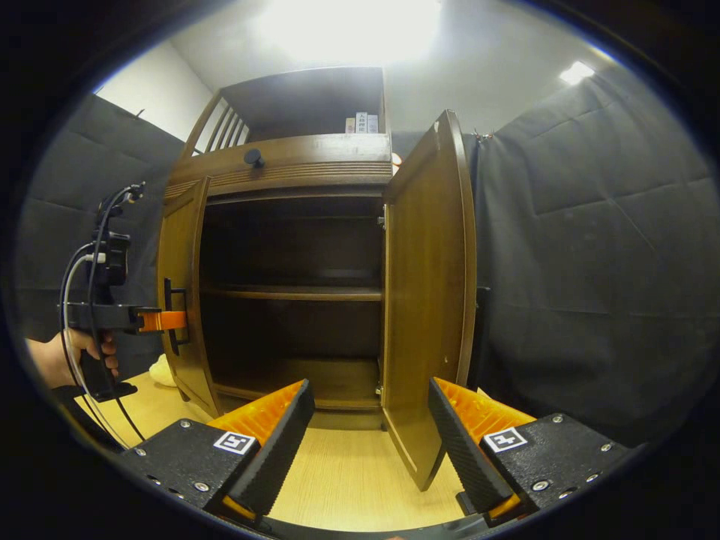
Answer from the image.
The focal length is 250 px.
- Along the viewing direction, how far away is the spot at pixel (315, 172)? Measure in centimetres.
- In this image, the depth of the spot at pixel (315, 172) is roughly 44.7cm.
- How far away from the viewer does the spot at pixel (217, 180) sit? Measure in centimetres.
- The spot at pixel (217, 180) has a depth from the camera of 44.2cm.
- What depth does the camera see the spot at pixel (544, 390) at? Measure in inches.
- The camera is separated from the spot at pixel (544, 390) by 20.2in.
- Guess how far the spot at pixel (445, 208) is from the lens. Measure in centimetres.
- Relative to the camera, the spot at pixel (445, 208) sits at a depth of 19.7cm.
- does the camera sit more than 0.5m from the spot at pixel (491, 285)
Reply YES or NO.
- YES.
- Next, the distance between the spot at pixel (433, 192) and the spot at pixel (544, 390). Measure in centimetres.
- The estimated distance from the spot at pixel (544, 390) to the spot at pixel (433, 192) is 79.6cm.
